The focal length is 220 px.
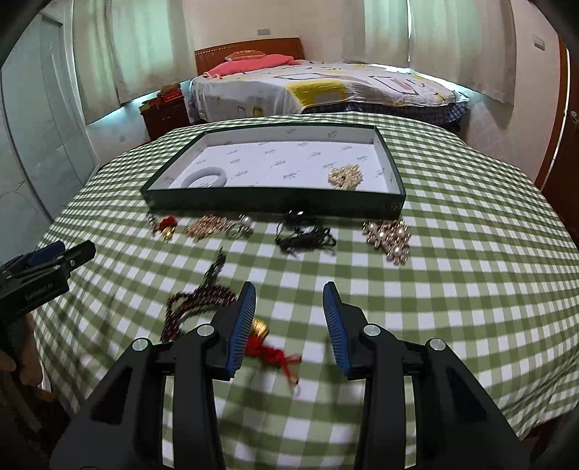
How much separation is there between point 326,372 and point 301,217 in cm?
14.8

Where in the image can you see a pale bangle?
(204,173)

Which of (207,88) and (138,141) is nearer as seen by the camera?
(207,88)

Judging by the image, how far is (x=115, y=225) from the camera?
10.54 inches

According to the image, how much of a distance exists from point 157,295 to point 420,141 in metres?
0.501

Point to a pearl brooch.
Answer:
(389, 236)

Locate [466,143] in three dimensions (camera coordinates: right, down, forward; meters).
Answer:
(1.350, -0.687, 1.200)

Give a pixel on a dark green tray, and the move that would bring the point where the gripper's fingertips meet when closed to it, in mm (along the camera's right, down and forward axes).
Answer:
(275, 208), offset (-16, -63, 110)

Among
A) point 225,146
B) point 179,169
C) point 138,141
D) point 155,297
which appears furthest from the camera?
point 138,141

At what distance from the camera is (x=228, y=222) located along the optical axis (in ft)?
0.790

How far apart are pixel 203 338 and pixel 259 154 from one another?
1.086ft

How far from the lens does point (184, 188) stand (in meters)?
0.237

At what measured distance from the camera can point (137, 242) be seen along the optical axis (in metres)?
0.235

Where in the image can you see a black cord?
(304, 236)

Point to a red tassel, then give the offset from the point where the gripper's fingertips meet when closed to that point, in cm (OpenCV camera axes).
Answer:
[273,356], offset (-1.2, 4.4, 0.1)

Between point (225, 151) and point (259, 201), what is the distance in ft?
0.674

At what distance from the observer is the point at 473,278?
0.159 metres

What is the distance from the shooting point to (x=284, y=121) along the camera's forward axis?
520 millimetres

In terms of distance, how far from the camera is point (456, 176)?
280 millimetres

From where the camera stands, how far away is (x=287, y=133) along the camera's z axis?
378mm

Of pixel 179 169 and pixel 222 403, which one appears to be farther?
pixel 179 169

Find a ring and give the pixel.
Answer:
(241, 225)

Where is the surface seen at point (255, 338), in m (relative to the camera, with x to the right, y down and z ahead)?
(-0.024, 0.073, 0.143)
